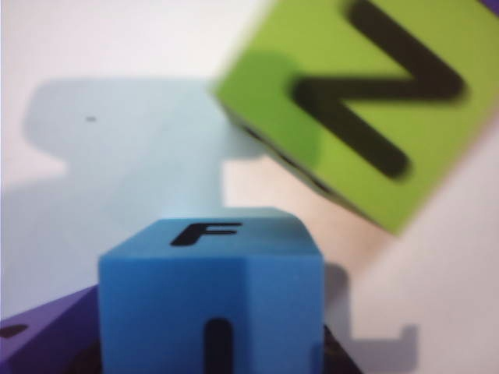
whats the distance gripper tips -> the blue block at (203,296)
~2.9 cm
